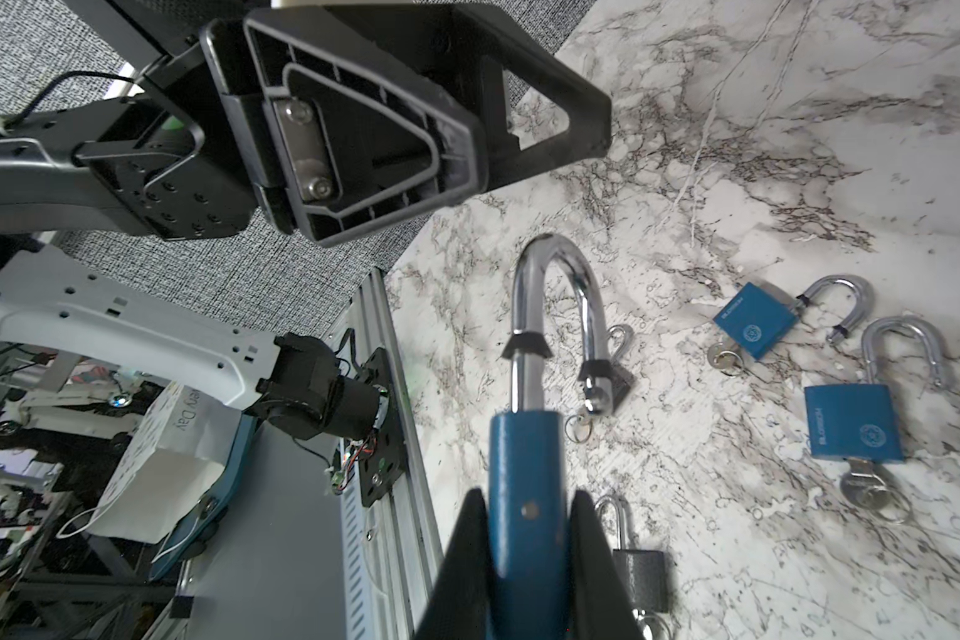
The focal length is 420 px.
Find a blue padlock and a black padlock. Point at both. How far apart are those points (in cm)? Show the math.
Blue padlock: at (850, 411), depth ≈ 21.4 cm
Black padlock: at (641, 566), depth ≈ 24.7 cm
Offset across the image ≈ 13.7 cm
Depth offset = 24.7 - 21.4 = 3.3 cm
Straight-line distance = √(offset across the image² + depth offset²) = √(13.7² + 3.3²) = 14.1 cm
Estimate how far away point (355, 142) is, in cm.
13.6
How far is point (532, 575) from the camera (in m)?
0.074
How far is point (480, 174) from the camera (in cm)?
10.5
